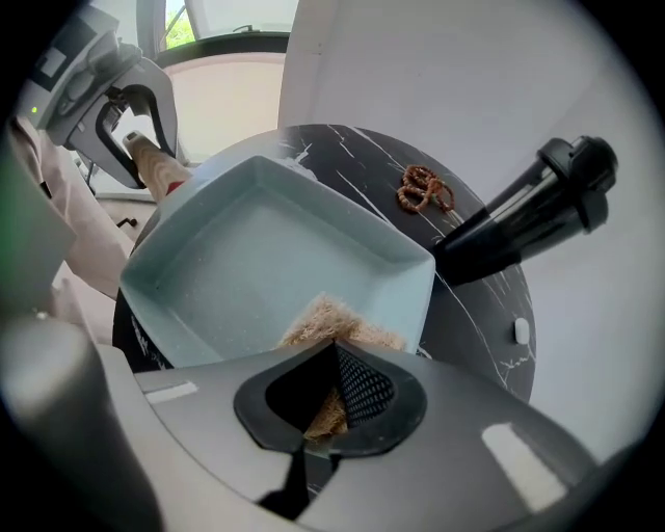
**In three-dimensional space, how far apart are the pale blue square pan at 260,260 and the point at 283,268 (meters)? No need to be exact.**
0.02

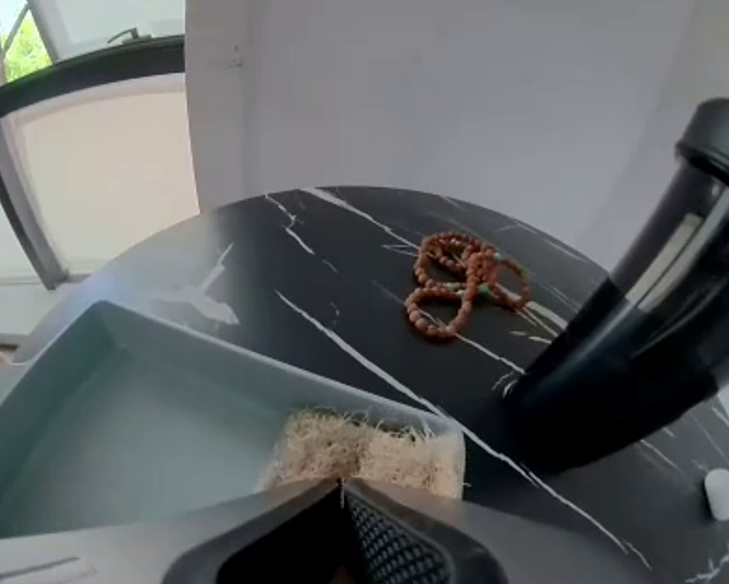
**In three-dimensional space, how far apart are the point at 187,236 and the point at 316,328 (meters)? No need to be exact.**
0.16

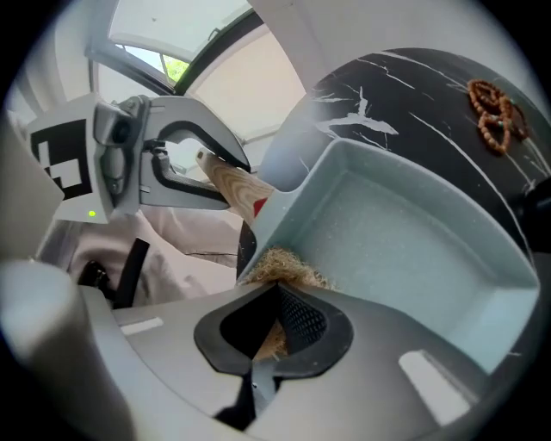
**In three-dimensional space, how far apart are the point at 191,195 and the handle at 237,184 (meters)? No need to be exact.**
0.05

